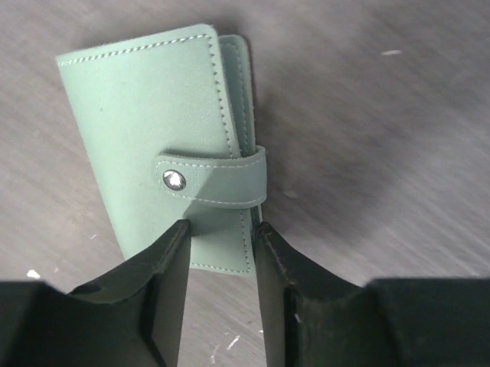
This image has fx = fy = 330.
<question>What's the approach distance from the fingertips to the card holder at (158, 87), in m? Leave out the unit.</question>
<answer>0.023</answer>
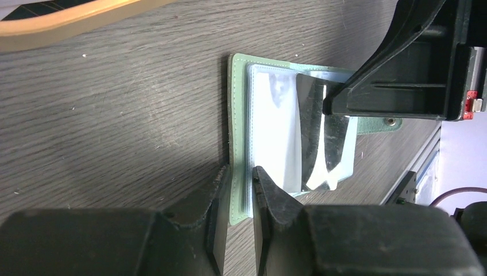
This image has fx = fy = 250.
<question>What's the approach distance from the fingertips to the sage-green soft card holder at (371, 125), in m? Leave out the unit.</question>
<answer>0.092</answer>
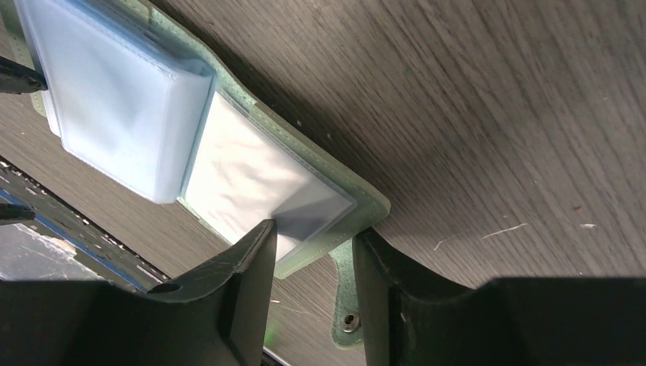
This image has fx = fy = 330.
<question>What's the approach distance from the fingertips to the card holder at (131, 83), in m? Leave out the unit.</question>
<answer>0.020</answer>
